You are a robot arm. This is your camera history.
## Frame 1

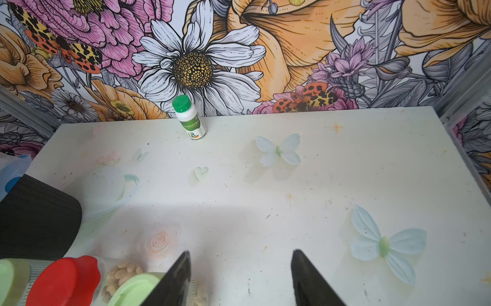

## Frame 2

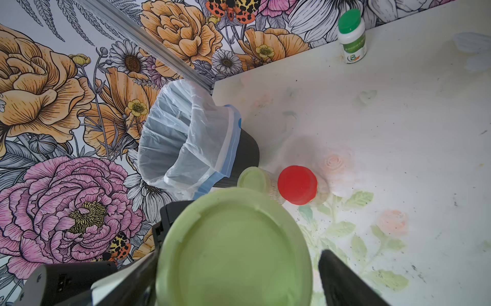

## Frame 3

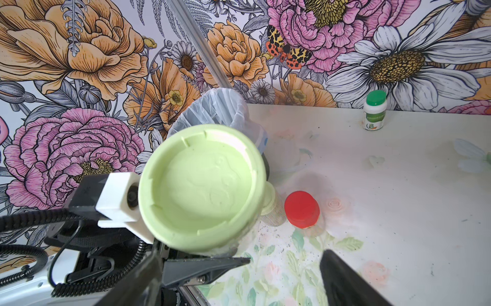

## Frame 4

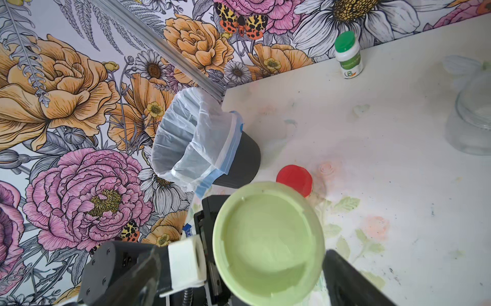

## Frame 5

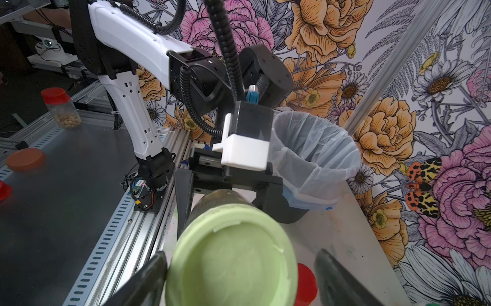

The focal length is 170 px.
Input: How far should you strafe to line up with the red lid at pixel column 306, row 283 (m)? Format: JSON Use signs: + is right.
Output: {"right_m": 0.132}
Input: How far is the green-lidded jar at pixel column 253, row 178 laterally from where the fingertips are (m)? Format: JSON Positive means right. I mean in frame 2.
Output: {"right_m": 0.023}
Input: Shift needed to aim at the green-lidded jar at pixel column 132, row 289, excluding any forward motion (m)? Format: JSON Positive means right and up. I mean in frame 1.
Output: {"right_m": -0.120, "up_m": -0.116}
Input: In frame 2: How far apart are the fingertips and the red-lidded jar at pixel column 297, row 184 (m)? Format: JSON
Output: {"result_m": 0.248}
